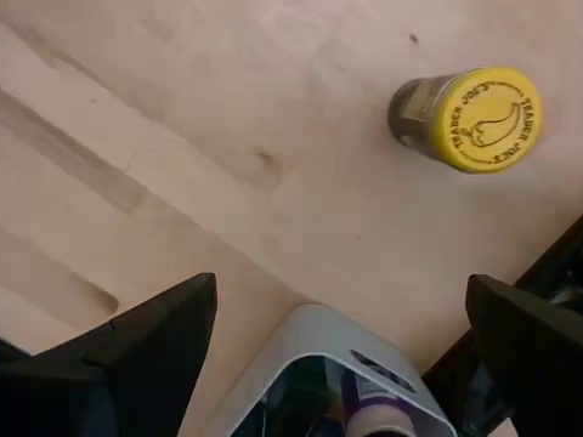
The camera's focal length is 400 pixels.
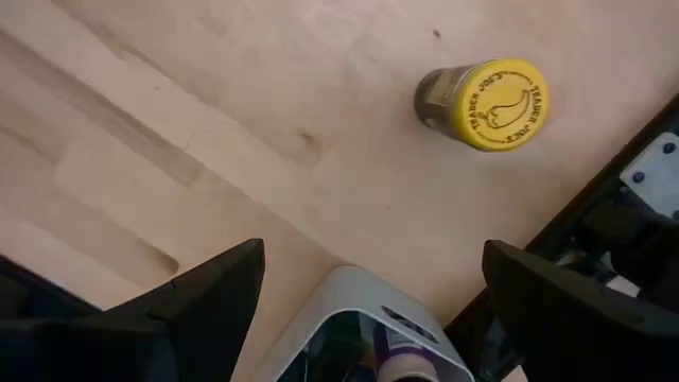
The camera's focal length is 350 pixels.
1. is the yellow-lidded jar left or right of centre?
Right.
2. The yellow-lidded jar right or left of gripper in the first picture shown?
Right.
